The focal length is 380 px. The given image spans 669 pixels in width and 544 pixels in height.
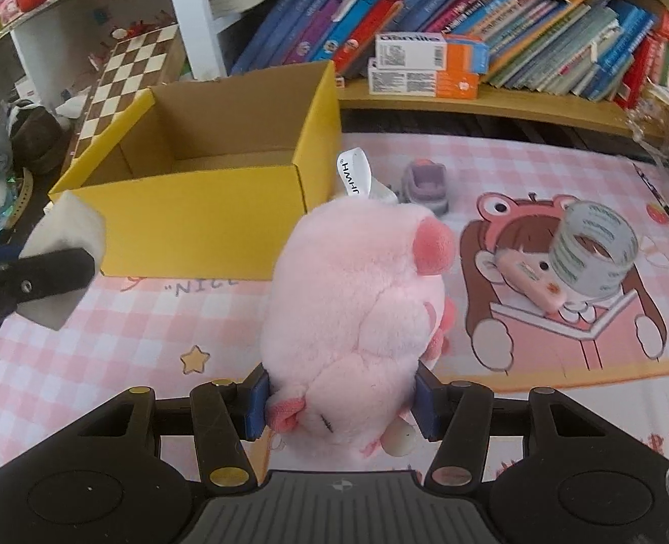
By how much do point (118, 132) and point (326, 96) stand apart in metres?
0.24

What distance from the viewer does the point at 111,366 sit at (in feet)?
0.94

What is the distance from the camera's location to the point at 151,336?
304mm

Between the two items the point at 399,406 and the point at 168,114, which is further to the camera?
the point at 168,114

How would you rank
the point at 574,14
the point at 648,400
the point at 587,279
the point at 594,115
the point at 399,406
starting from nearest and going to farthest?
the point at 399,406
the point at 648,400
the point at 587,279
the point at 574,14
the point at 594,115

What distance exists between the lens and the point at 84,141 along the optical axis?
428 millimetres

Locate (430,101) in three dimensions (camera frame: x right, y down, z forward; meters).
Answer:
(0.126, -0.225, 0.453)

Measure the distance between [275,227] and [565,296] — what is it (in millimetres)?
241

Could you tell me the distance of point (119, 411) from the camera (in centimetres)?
7.6

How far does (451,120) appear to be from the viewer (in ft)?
1.77

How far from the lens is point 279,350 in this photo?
118 millimetres

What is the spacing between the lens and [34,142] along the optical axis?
398mm

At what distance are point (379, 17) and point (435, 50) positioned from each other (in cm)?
9.8

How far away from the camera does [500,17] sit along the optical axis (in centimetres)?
39.6

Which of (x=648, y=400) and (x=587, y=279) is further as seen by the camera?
(x=587, y=279)

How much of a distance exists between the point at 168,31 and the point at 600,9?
2.085 ft

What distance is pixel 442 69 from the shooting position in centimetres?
42.5

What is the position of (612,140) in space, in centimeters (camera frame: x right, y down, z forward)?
(49.6, -23.8, 51.1)

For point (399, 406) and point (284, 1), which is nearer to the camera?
point (399, 406)

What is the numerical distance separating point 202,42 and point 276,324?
0.44m

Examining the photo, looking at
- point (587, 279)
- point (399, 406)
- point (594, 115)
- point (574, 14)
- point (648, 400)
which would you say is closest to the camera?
point (399, 406)

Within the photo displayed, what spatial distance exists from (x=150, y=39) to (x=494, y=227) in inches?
21.52

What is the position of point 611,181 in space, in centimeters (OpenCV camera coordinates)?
(36.1, -11.9, 38.6)
